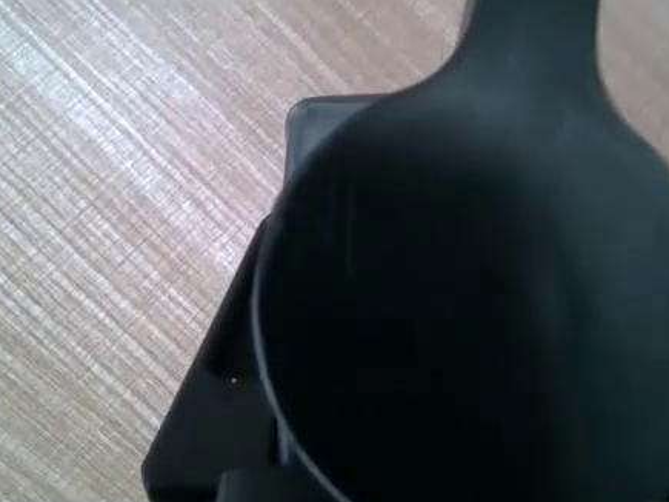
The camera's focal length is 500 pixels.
> what is distance of the surface at (x=154, y=304) to the camera
Tell me briefly.
The surface at (x=154, y=304) sits 6.9 inches from the camera.
> The surface at (x=133, y=99) from the surface at (x=162, y=234), distance? Answer in a sentence.
A straight line from the surface at (x=133, y=99) to the surface at (x=162, y=234) would be 2.1 inches long.
> Give the depth of the surface at (x=76, y=405) relative to the camera. Answer in a sentence.
The estimated depth of the surface at (x=76, y=405) from the camera is 6.6 inches.
> Determine whether the surface at (x=34, y=299) is located at a distance greater than 3 inches from the camera. (yes/no)
Yes.
> Give me the depth of the surface at (x=174, y=208). Answer in a sentence.
The distance from the camera to the surface at (x=174, y=208) is 7.1 inches.
